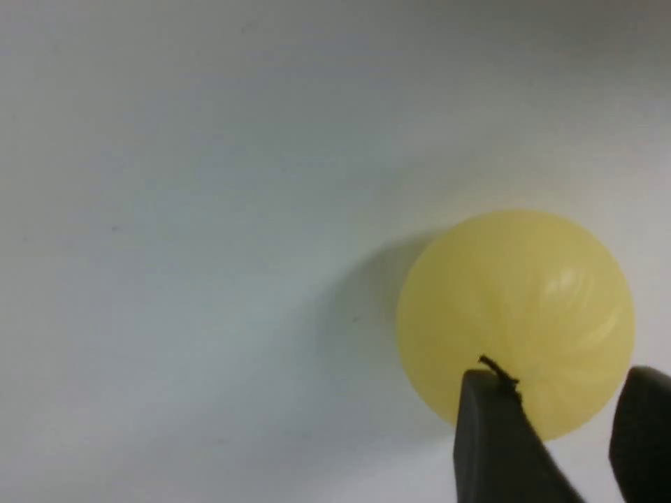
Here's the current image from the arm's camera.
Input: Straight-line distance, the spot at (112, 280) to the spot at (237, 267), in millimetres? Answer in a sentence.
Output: A string stretched from the spot at (112, 280) to the spot at (237, 267) would measure 33 mm.
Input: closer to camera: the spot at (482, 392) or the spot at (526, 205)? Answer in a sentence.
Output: Comparing the spot at (482, 392) and the spot at (526, 205), the smaller distance from the camera belongs to the spot at (482, 392).
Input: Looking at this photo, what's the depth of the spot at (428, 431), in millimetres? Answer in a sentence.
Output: From where the picture was taken, the spot at (428, 431) is about 178 mm away.
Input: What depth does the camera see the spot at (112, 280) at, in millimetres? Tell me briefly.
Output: The spot at (112, 280) sits 162 mm from the camera.
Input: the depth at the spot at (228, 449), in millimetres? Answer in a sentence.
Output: The z-distance from the camera to the spot at (228, 449) is 175 mm.
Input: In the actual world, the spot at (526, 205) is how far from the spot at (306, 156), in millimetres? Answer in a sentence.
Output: Going straight from the spot at (526, 205) to the spot at (306, 156) covers 58 mm.
